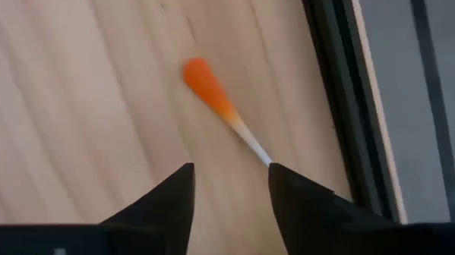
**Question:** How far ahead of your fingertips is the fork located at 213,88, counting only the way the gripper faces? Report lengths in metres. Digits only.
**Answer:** 0.067

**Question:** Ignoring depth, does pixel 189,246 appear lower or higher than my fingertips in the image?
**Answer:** Lower.

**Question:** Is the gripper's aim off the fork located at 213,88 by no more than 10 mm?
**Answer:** No.

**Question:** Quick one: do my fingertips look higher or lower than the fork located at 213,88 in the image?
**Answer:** Lower.

